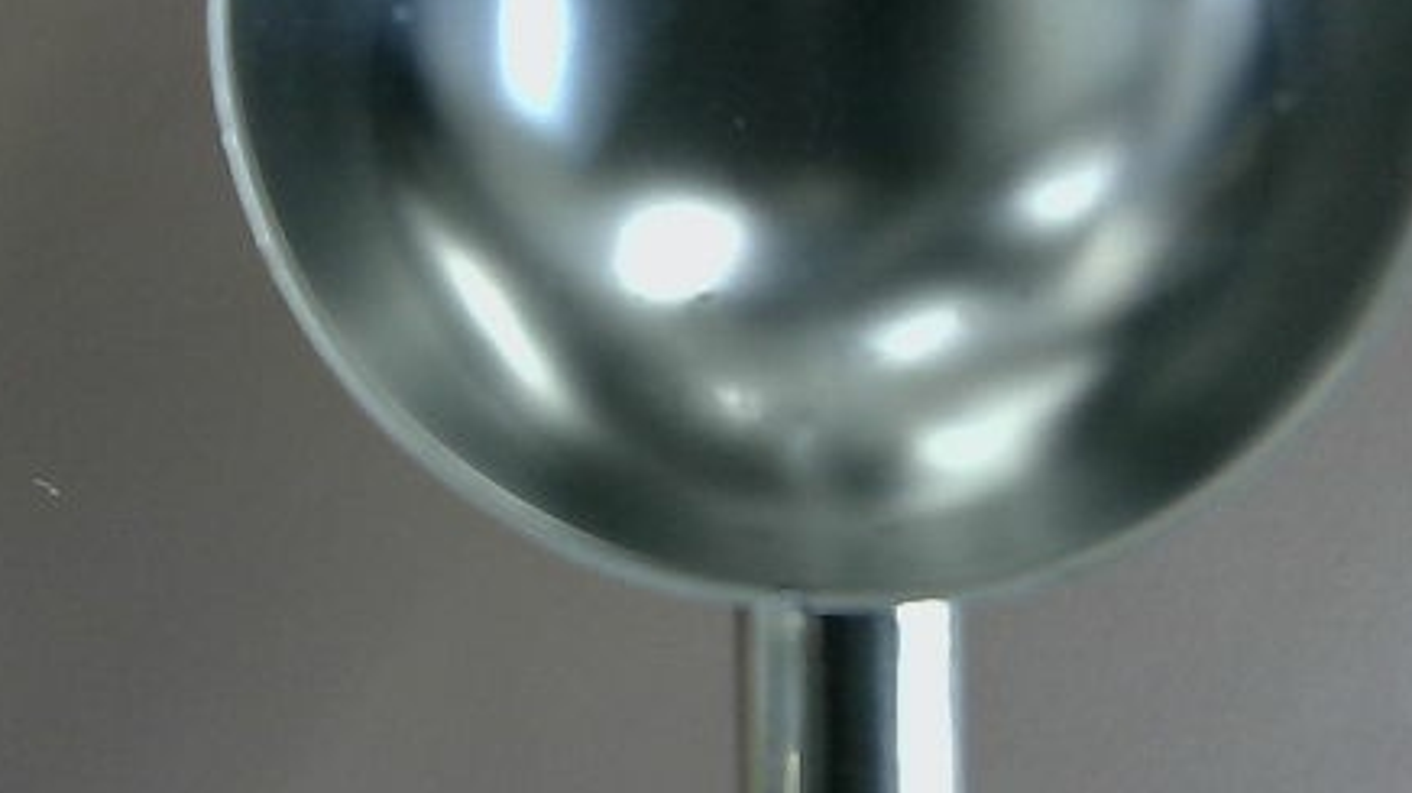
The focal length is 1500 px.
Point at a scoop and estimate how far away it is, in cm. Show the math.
Pixel: (843, 37)
Opposite edges: (276, 278), (1384, 278)
Apparent size = 1384 - 276 = 1108 px
Real size ≈ 9.2 cm
Distance from the camera = focal length · real size / apparent size = 1500 · 9.2 / 1108 = 12.5 cm
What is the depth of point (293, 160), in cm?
12.3
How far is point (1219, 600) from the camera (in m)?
0.323
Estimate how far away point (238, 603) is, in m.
0.314
